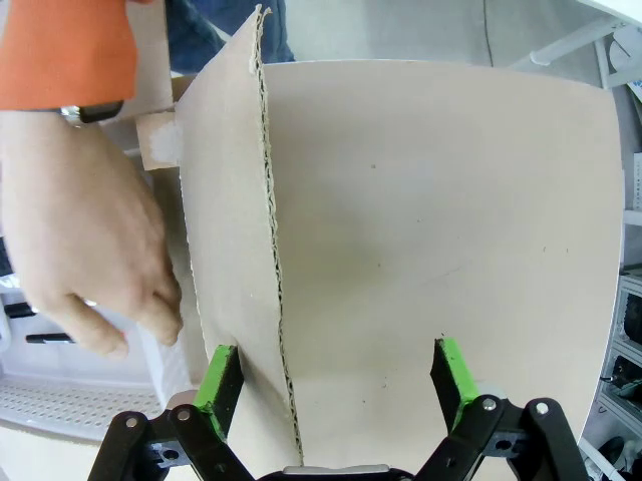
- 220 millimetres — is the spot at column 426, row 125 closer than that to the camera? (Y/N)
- N
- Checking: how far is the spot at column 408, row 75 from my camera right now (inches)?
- Depth: 11.4 inches.
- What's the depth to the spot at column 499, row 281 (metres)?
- That's 0.320 metres.
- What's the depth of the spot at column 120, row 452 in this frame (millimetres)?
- 76 millimetres.
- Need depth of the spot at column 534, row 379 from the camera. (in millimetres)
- The camera is 338 millimetres from the spot at column 534, row 379.
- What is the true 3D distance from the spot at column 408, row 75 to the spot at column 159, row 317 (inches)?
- About 11.0 inches, straight-line.
